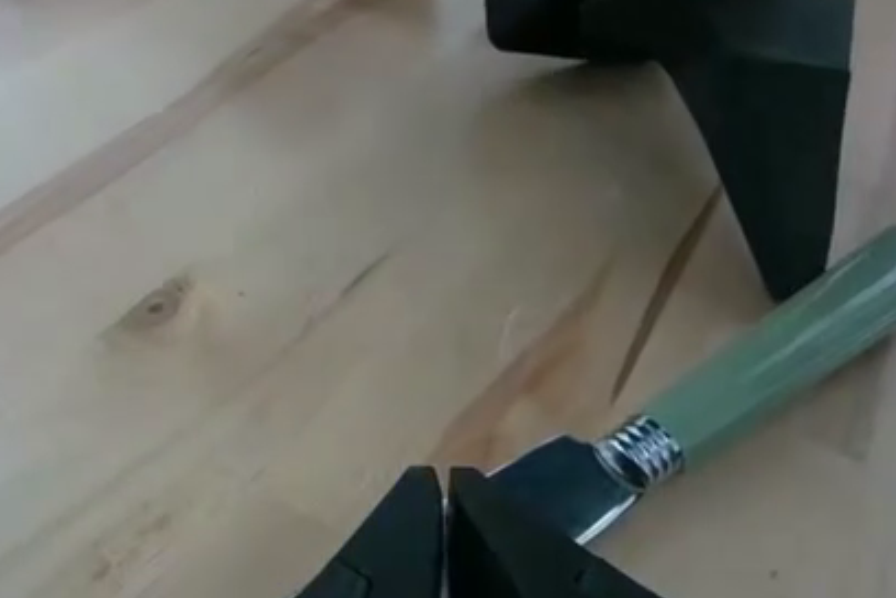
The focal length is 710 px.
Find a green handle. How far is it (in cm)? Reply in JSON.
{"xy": [879, 289], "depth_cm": 13.3}
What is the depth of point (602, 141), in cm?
17.6
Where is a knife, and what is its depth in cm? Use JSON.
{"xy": [576, 480], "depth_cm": 11.0}
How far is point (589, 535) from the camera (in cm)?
10.6
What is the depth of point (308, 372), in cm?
12.6
